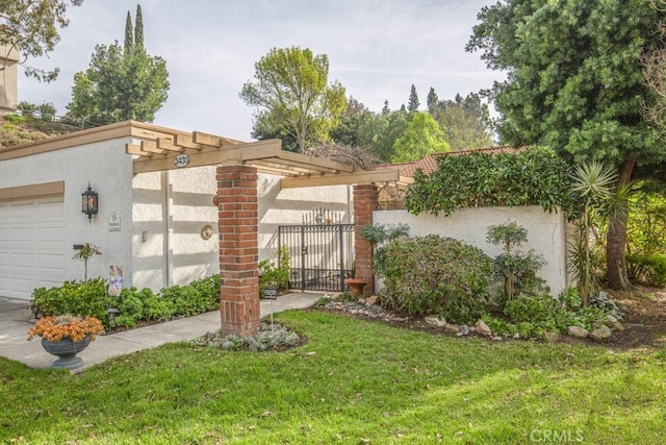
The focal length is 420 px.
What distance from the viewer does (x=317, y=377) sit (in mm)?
4465

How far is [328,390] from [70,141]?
7.78 m

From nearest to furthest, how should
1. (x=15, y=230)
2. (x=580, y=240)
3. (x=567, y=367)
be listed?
(x=567, y=367) < (x=580, y=240) < (x=15, y=230)

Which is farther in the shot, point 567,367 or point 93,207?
point 93,207

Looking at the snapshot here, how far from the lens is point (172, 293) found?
7.95m

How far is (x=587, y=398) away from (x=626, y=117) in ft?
20.2

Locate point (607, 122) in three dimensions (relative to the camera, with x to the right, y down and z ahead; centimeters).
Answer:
(481, -175, 745)

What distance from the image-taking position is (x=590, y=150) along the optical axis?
7684mm

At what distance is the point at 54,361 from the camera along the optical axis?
5250 millimetres

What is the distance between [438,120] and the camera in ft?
133

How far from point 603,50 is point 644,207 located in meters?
5.45

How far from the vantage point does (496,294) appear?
7.54 m

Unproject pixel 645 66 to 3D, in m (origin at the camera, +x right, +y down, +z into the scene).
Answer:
(5.14, -2.57, 6.97)

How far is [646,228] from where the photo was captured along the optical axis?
11000mm

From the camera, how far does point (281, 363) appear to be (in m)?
4.90

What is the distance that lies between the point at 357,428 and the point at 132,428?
6.05ft

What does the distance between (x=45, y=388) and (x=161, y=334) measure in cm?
217

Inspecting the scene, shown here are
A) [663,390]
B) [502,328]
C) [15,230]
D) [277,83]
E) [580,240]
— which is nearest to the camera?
[663,390]

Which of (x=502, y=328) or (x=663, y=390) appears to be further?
(x=502, y=328)

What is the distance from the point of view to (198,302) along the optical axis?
8.18 metres

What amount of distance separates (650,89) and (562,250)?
9.98ft

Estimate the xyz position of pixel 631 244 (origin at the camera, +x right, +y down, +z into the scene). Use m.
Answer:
(7.88, 0.58, 11.22)

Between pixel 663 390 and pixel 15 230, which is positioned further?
pixel 15 230
